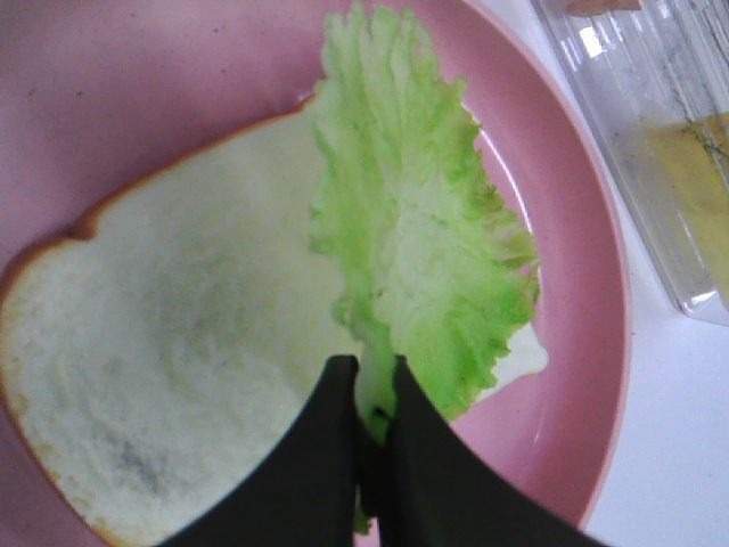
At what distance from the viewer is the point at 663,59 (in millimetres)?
175

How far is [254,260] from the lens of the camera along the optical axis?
5.49 inches

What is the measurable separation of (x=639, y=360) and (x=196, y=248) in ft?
0.592

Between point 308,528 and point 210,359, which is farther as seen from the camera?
point 210,359

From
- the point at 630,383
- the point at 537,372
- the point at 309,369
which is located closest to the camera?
the point at 309,369

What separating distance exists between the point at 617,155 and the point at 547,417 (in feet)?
0.338

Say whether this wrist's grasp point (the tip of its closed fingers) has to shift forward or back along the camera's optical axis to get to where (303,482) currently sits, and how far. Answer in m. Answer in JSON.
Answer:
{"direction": "back", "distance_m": 0.048}

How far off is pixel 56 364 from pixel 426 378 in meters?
0.080

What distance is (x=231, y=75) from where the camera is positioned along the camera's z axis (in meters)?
0.160

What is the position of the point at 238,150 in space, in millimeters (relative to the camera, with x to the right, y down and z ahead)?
(-31, -24, 140)

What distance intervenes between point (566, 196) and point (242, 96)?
0.351 ft

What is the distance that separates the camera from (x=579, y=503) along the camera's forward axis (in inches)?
6.84

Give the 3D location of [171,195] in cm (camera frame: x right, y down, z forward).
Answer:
(-4.6, -1.3, 13.5)

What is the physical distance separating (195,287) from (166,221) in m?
0.017

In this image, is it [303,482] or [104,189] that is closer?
[303,482]

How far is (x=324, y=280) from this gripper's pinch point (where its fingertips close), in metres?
0.036

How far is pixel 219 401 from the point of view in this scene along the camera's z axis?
135 millimetres

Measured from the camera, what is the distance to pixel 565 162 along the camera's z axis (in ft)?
0.592

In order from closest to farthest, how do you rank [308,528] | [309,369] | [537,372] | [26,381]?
[308,528] < [26,381] < [309,369] < [537,372]

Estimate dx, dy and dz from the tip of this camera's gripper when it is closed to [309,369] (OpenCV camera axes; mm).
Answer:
(-13, -1, 23)

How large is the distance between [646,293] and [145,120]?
0.640ft

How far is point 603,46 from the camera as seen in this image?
20.1 centimetres

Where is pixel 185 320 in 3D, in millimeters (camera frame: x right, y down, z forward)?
(-42, 17, 133)

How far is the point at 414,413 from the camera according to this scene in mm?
92

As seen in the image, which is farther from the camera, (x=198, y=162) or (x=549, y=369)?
(x=549, y=369)

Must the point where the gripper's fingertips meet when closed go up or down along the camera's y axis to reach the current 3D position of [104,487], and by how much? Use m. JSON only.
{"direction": "down", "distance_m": 0.022}

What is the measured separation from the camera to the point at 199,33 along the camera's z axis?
0.504 feet
